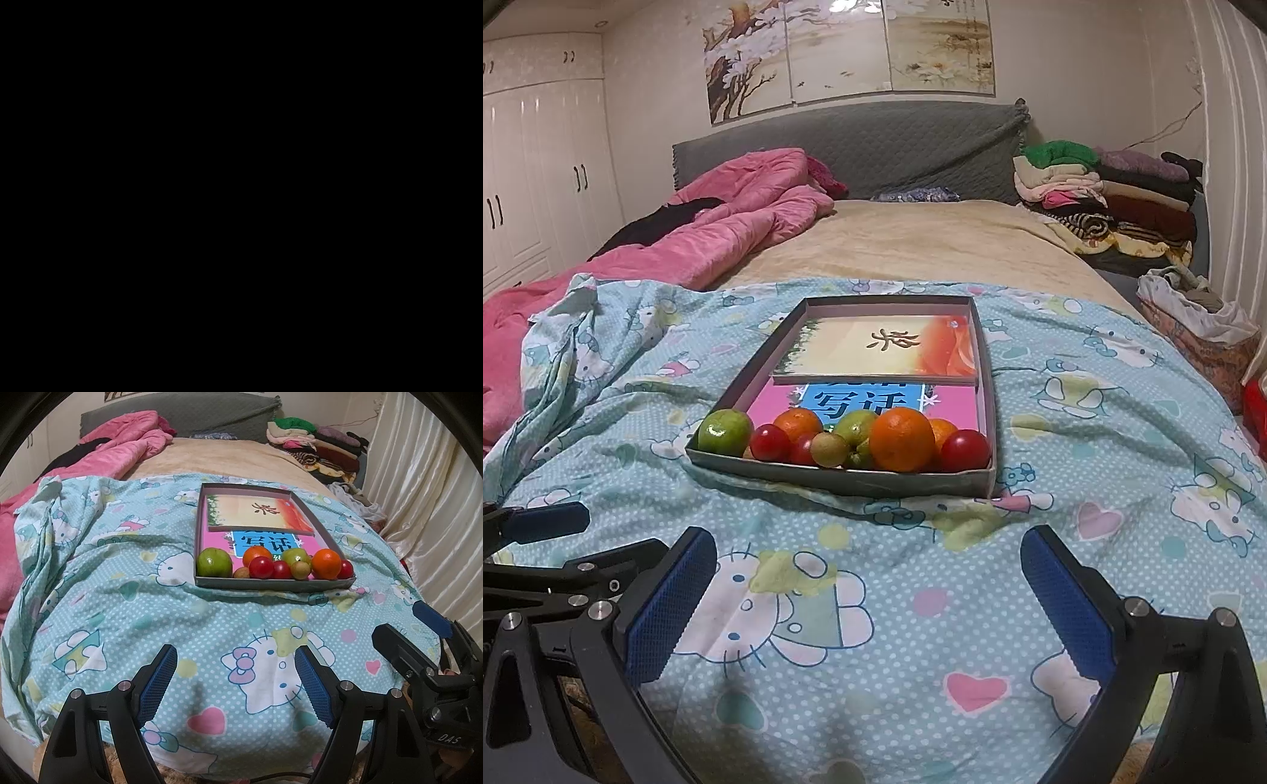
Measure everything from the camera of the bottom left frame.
The image puts the spot at pixel (329, 542) at a depth of 29cm.
The spot at pixel (140, 596) has a depth from the camera of 20cm.
Looking through the camera, the books at (259, 512) are about 34cm away.
